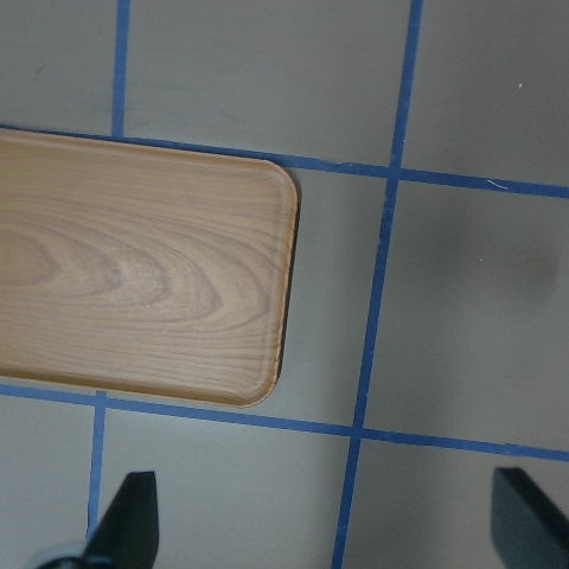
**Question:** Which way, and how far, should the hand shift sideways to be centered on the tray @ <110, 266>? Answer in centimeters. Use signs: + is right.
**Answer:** -16.7

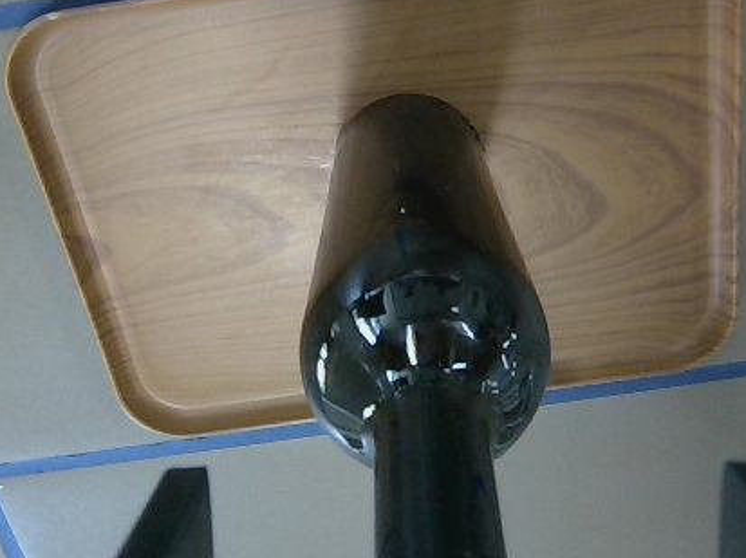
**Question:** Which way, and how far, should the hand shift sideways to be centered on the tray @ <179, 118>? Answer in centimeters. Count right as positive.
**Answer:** -11.0

